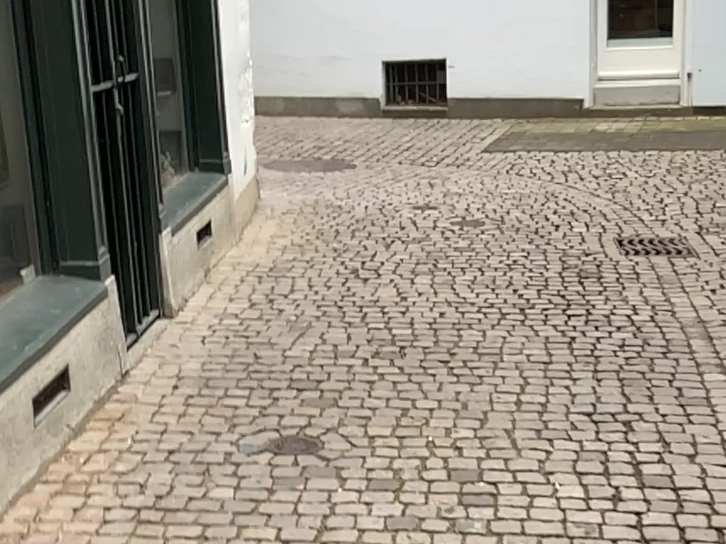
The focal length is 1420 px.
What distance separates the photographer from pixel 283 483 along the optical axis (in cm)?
431

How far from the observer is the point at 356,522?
13.1 ft

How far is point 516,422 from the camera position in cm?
487

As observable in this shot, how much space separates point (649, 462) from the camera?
444 centimetres
